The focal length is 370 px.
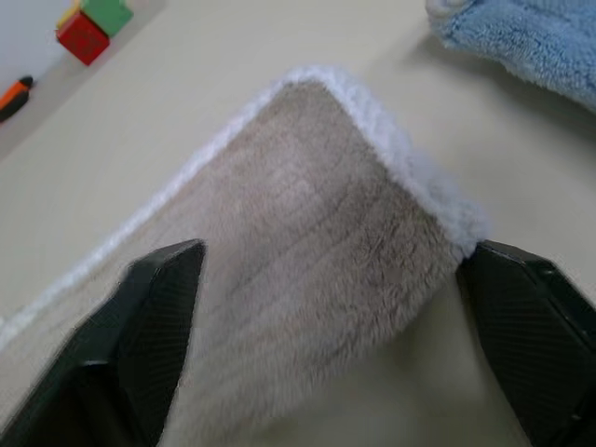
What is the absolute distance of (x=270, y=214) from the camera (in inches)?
4.70

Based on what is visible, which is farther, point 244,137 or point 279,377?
point 244,137

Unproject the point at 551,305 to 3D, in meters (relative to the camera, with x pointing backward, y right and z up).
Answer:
(-0.064, 0.045, -0.014)

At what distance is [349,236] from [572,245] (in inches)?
2.07

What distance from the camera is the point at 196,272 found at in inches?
3.50

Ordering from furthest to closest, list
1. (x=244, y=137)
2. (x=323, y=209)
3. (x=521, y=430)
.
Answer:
(x=244, y=137)
(x=323, y=209)
(x=521, y=430)

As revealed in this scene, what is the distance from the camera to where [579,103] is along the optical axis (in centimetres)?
10.1

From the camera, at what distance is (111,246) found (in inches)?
6.60

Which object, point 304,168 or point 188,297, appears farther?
point 304,168

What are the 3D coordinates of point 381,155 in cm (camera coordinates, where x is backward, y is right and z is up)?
(-10.1, 2.4, 1.9)

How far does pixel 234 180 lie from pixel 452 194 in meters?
0.08

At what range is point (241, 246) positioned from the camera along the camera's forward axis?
120 millimetres

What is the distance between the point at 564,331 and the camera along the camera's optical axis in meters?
0.06

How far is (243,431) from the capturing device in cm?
9.4

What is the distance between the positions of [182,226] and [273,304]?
0.200 feet

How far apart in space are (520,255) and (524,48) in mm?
66

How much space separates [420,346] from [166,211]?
4.45 inches

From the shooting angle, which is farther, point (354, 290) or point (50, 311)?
point (50, 311)

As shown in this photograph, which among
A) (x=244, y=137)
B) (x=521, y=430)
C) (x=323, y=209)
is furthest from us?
(x=244, y=137)

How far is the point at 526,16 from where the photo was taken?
10.3 centimetres

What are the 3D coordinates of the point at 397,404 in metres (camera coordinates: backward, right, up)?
(-0.086, 0.024, -0.042)

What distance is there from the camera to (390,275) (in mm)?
87

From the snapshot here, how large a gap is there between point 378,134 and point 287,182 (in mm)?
33
